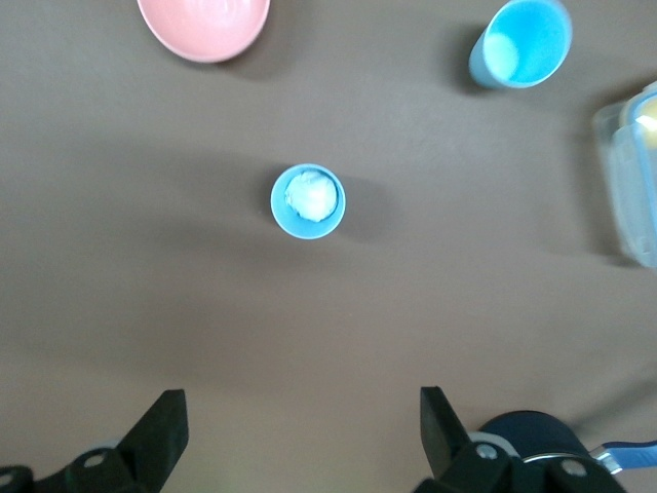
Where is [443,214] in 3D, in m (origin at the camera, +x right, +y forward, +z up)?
(0.138, 0.487, 0.042)

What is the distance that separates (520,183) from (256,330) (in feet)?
1.263

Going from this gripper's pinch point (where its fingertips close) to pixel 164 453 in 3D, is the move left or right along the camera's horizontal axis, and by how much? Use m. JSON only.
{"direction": "left", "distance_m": 0.044}

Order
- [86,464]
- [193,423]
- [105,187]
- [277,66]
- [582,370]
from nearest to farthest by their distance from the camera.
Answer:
[86,464] < [277,66] < [105,187] < [582,370] < [193,423]

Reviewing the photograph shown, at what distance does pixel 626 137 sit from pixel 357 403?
45.5 centimetres

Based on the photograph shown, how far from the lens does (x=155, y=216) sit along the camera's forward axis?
1.648 ft

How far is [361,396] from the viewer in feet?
1.838

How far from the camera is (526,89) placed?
1.467 feet

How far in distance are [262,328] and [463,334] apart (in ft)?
0.885

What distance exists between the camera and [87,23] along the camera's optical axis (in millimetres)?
446

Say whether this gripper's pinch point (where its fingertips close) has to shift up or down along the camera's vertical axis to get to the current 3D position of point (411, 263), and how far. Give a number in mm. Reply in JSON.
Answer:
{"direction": "up", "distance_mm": 40}

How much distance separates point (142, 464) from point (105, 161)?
46.6 cm

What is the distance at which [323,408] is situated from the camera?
567mm

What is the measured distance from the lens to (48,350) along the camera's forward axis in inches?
22.12

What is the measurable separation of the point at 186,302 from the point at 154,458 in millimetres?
434

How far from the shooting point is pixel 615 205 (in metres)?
0.459

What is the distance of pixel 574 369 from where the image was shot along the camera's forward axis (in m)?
0.535

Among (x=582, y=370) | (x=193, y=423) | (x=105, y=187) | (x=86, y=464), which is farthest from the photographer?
(x=193, y=423)

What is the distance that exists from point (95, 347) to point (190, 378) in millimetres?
140

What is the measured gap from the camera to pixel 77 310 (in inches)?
21.38

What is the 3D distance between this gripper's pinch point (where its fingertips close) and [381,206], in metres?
0.350

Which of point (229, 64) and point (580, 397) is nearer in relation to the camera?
point (229, 64)

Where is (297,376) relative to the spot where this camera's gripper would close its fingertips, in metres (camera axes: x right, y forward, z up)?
(-0.037, 0.391, -0.120)

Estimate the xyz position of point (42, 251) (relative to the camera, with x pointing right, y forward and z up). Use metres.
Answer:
(-0.382, 0.522, -0.004)

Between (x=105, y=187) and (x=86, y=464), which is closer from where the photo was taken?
(x=86, y=464)

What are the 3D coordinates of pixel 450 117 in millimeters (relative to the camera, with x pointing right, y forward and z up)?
(138, 458, 151)

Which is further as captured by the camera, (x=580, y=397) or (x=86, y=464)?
(x=580, y=397)
